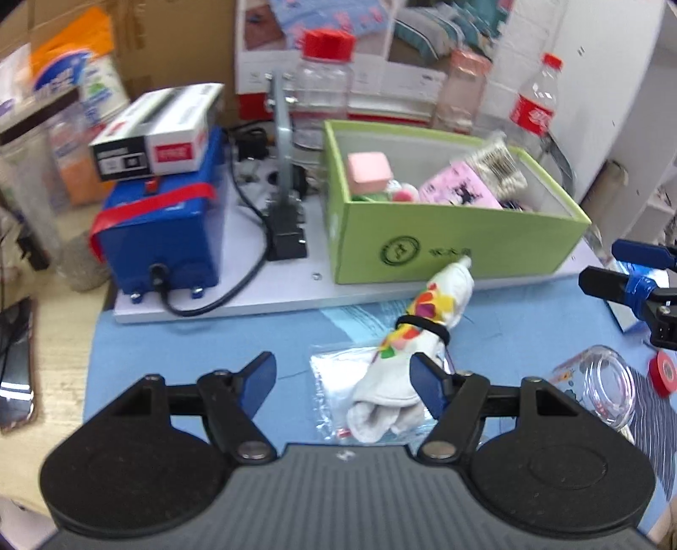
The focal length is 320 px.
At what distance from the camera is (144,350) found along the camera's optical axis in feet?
0.728

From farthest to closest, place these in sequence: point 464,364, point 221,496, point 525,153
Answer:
point 525,153
point 464,364
point 221,496

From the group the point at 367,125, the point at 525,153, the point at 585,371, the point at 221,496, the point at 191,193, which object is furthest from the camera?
the point at 525,153

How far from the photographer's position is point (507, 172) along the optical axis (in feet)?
1.049

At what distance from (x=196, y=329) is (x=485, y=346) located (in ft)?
0.856

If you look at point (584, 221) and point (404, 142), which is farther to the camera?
point (404, 142)

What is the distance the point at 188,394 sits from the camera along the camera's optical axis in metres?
0.083

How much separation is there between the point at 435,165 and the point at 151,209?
12.52 inches

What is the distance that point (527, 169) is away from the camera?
35.5cm

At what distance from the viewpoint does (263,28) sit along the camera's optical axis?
287 millimetres

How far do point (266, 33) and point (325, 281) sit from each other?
0.321m

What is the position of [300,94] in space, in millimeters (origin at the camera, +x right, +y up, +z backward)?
(-50, 196, -289)

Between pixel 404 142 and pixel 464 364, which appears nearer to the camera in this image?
pixel 464 364

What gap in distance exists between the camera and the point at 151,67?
0.286 m

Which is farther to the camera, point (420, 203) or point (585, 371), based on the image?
point (420, 203)

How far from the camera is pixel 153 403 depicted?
7.0cm

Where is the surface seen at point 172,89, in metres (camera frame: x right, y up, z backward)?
(-0.201, 0.220, -0.270)

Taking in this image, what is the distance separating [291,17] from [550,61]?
34.9 centimetres

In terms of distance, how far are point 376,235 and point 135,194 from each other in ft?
0.653

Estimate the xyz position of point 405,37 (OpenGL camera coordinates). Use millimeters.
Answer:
(82, 346, -343)

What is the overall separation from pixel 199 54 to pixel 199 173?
0.753 feet

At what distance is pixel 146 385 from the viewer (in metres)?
0.078

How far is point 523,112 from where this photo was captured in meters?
0.349
